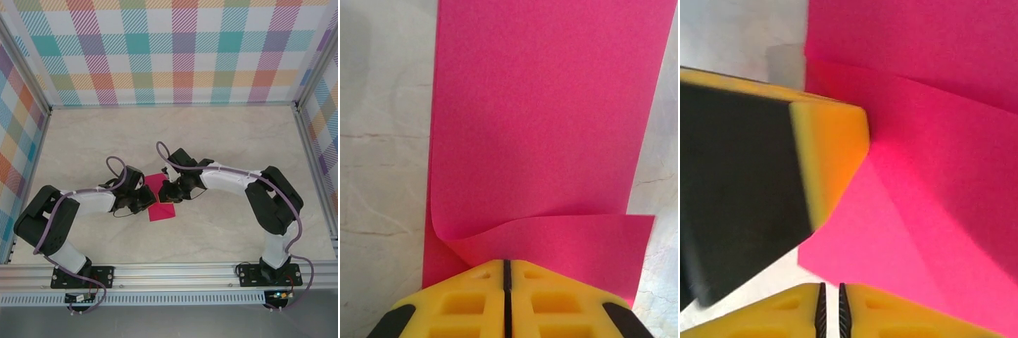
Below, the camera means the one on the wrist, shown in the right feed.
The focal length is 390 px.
| Wrist image vertical direction from the gripper axis for the paper seen at [968, 38] | up |
| required lateral move for the paper seen at [968, 38] | right |
